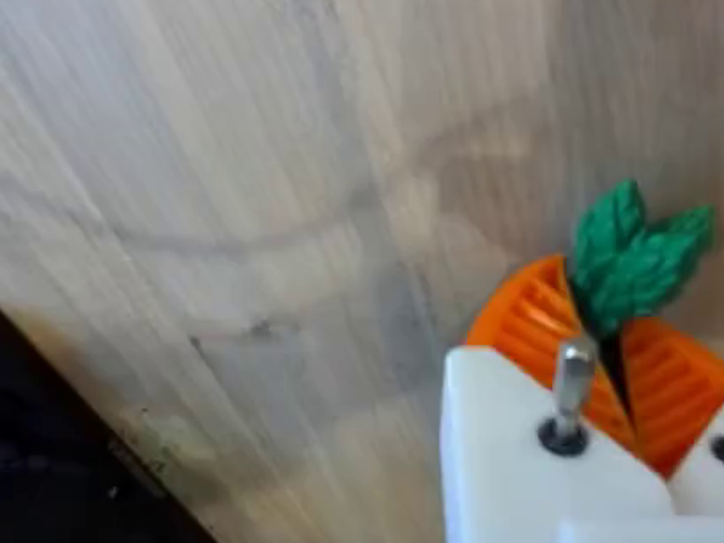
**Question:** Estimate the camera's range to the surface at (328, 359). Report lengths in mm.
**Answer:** roughly 238 millimeters

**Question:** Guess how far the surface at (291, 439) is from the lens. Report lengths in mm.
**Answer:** roughly 272 millimeters

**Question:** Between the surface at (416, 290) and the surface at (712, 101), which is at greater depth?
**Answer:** the surface at (416, 290)

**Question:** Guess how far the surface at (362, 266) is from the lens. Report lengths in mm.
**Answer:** roughly 208 millimeters

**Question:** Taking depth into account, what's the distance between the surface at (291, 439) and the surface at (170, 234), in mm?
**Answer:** roughly 108 millimeters

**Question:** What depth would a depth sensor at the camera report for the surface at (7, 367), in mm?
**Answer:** roughly 244 millimeters

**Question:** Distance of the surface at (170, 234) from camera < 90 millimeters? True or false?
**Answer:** false

